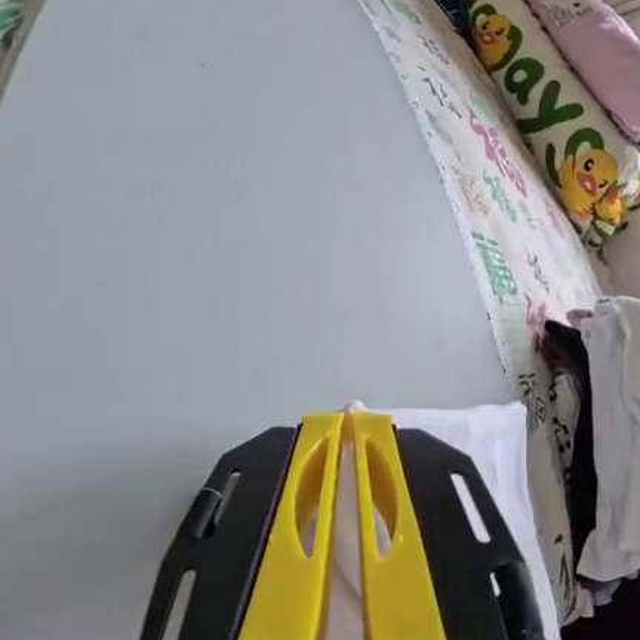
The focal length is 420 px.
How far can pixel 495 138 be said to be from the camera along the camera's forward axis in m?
1.133

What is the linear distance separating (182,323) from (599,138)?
1.690m

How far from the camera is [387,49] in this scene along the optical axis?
0.847m

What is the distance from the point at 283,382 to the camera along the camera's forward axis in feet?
0.974

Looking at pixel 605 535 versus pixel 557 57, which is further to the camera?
pixel 557 57

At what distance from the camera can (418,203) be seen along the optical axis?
0.556 metres

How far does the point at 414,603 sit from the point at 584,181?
1781 millimetres

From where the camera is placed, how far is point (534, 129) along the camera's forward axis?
4.917 feet

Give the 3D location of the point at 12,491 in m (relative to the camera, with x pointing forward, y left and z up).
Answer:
(0.161, 0.154, -0.075)

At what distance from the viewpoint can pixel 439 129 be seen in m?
0.817

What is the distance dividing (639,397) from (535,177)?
105.8 cm

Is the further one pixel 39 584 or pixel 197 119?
pixel 197 119

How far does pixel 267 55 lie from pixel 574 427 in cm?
76.0

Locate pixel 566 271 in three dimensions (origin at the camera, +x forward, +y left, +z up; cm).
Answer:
(112.5, -73.1, 17.2)

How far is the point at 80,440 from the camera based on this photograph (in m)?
0.195

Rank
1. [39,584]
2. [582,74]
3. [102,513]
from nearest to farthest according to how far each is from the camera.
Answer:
[39,584]
[102,513]
[582,74]

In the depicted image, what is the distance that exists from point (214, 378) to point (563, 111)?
173.9 centimetres

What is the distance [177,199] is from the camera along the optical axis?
0.304 meters

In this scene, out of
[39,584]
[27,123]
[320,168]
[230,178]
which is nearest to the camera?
[39,584]

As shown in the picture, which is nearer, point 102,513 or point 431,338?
point 102,513

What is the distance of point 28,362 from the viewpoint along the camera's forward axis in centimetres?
19.5

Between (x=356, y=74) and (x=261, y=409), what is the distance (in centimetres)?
57.4

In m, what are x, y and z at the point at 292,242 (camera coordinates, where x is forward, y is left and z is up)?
(0.364, 0.024, 0.068)
